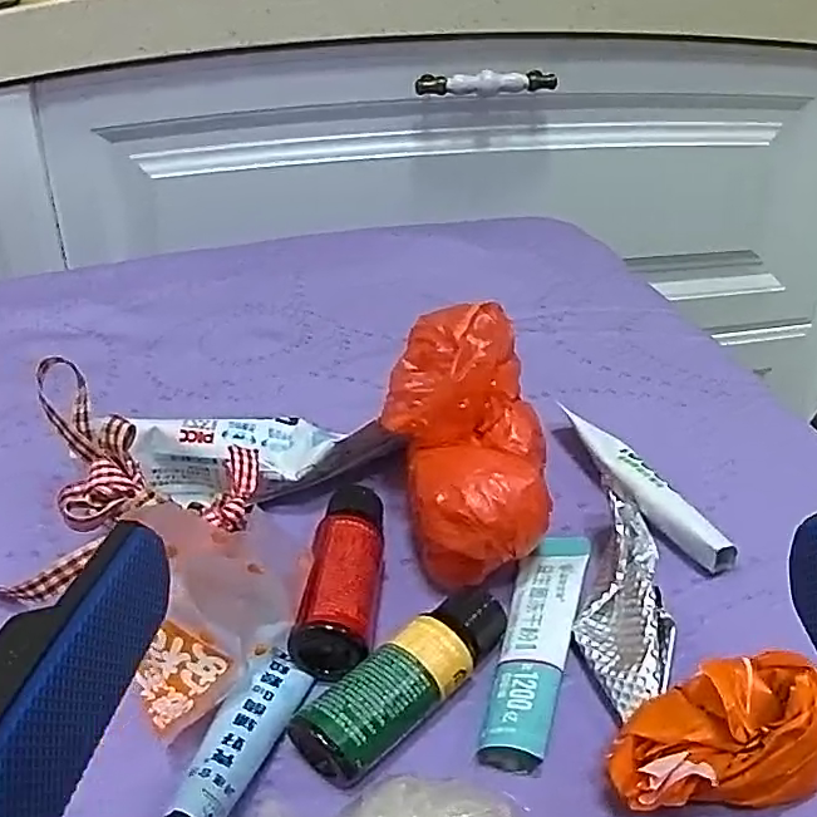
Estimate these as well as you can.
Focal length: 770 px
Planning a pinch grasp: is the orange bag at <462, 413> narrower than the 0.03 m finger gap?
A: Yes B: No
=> B
